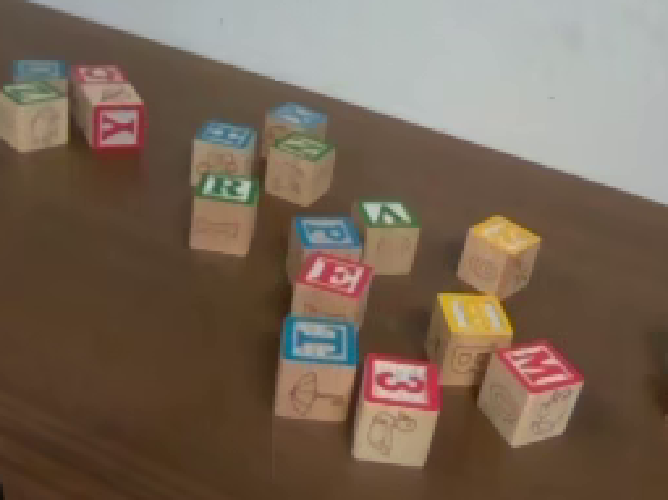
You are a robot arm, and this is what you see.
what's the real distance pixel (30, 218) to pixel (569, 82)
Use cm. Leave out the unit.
36.1
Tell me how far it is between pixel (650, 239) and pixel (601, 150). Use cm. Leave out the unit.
8.5
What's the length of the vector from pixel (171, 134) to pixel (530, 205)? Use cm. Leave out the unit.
24.1
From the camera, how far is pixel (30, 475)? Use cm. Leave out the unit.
31.8
